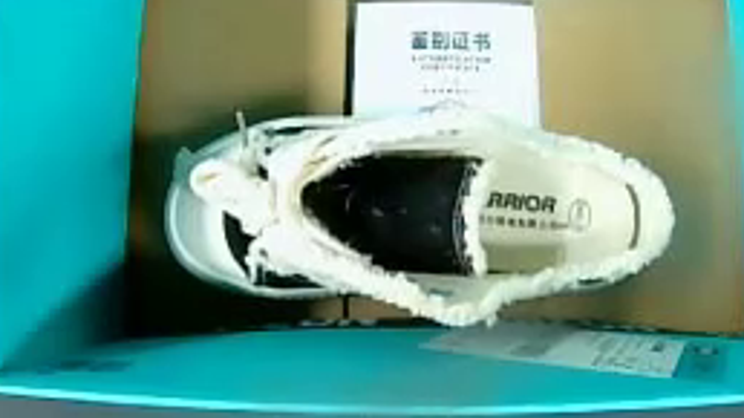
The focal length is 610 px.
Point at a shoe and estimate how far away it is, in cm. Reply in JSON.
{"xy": [451, 214], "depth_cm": 26.9}
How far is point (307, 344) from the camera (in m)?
0.288
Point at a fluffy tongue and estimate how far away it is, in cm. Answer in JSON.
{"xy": [393, 211], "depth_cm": 27.8}
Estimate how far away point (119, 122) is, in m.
0.324
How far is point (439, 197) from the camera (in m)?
0.274
